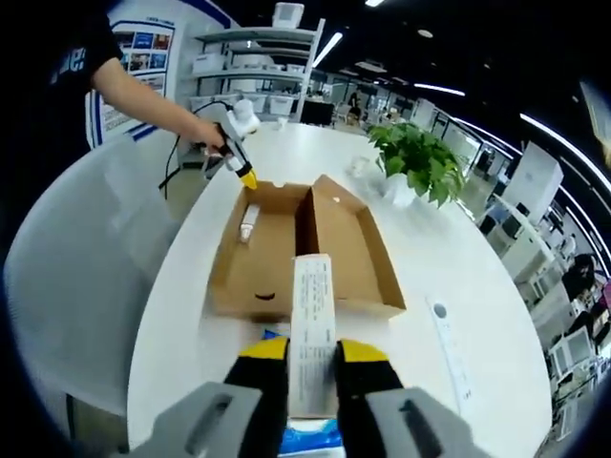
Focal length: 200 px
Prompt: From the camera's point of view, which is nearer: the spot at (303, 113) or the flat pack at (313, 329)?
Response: flat pack at (313, 329)

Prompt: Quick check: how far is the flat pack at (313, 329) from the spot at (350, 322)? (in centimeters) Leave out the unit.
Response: 23

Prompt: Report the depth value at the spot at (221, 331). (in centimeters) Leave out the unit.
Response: 27

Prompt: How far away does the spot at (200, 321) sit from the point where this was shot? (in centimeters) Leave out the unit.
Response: 27

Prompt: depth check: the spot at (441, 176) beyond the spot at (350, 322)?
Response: yep

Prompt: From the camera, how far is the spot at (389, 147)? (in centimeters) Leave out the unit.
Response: 58

